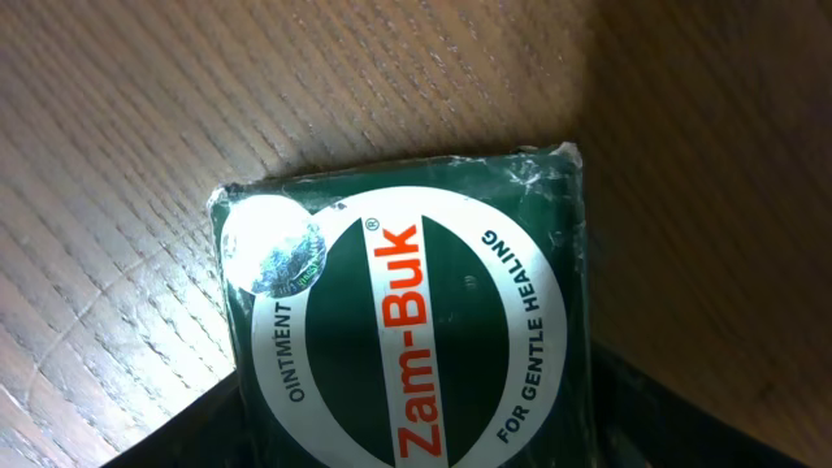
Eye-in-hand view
My fingers vs the green packet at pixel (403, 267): how far apart, left to right, in centimetres? Tell me briefly.
Just about 0.1 centimetres left.

